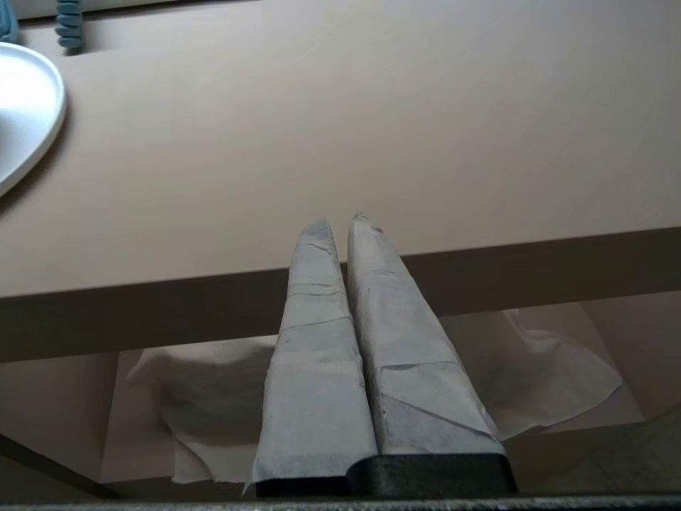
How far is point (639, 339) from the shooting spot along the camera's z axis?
0.640 m

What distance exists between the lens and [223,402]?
62.1 centimetres

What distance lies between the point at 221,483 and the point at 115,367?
243 millimetres

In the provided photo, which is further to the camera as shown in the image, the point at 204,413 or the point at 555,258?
the point at 204,413

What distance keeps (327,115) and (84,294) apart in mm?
177

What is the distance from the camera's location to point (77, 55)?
36.5cm

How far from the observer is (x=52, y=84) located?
12.85 inches

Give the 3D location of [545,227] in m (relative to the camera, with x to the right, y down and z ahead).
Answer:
(0.099, -0.014, 0.229)

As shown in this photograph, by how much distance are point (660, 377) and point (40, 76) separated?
76.1 centimetres

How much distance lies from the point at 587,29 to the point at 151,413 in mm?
679

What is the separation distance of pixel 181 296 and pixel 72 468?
48.2 cm

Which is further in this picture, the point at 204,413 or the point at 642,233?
the point at 204,413

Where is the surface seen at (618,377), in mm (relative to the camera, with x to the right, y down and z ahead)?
(391, 172, 668)

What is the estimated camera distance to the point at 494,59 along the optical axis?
32.4cm

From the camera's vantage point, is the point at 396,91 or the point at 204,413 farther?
the point at 204,413

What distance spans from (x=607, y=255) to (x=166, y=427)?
60.9 centimetres

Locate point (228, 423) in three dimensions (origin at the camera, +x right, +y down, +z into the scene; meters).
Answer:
(-0.157, 0.233, 0.623)

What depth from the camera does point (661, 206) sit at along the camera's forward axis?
0.236m

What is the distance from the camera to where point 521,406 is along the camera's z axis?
2.129ft

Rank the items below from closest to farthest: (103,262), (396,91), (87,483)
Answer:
(103,262) → (396,91) → (87,483)

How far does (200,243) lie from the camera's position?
9.02 inches

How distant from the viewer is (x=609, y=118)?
0.278 metres

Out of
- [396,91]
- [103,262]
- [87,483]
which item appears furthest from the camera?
[87,483]
